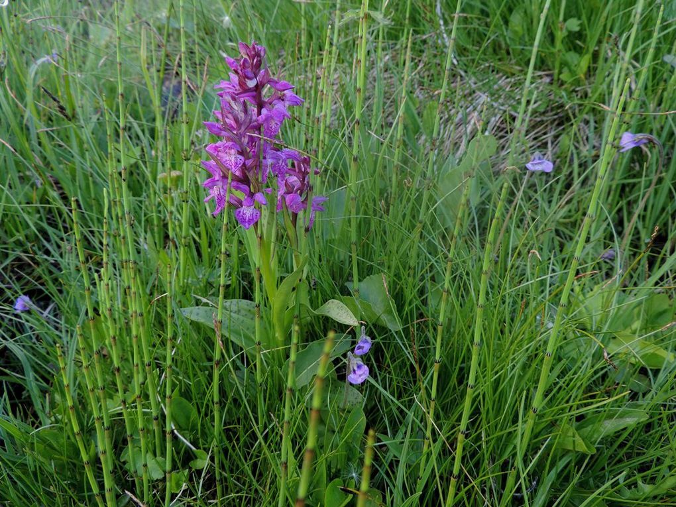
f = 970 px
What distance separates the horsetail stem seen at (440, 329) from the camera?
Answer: The horsetail stem seen at (440, 329) sits about 0.392 m away.
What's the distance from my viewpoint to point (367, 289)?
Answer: About 0.484 m.
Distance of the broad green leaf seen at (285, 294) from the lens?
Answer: It's about 0.445 m away.
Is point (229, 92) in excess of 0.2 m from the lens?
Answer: Yes.
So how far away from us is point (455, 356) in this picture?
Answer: Estimated at 0.464 m.
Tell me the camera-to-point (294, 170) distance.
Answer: Roughly 0.453 m from the viewpoint.
